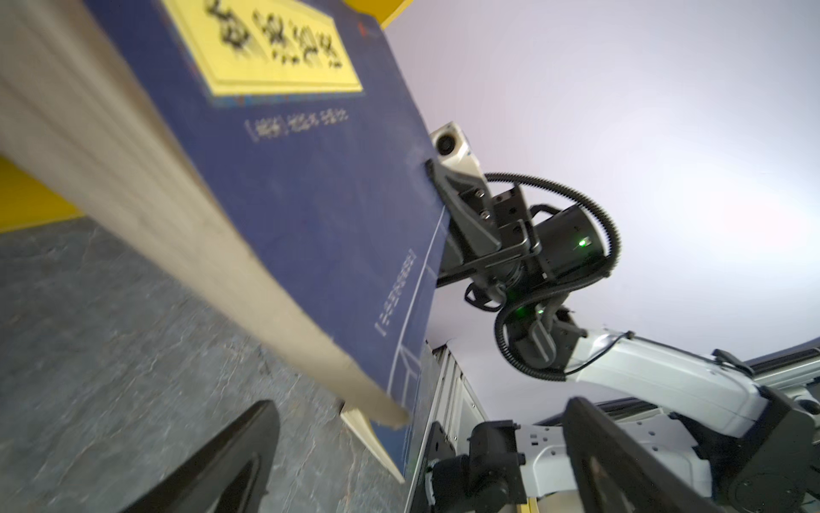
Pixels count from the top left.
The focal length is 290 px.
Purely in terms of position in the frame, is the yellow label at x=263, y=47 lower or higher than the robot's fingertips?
higher
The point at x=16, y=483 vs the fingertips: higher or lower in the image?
lower
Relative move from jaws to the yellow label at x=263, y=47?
left: 4.2 cm, up: 10.0 cm, forward: 3.7 cm
